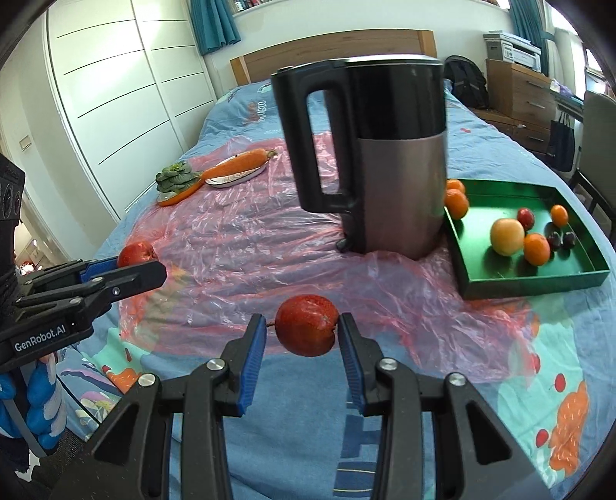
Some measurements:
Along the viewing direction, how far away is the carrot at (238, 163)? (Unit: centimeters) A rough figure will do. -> 56
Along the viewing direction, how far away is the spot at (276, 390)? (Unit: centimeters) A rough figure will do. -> 20
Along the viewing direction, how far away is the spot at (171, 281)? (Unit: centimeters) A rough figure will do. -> 35
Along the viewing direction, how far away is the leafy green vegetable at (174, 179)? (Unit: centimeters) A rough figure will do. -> 58
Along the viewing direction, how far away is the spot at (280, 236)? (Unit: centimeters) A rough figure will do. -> 36
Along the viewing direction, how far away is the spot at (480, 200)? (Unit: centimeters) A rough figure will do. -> 31
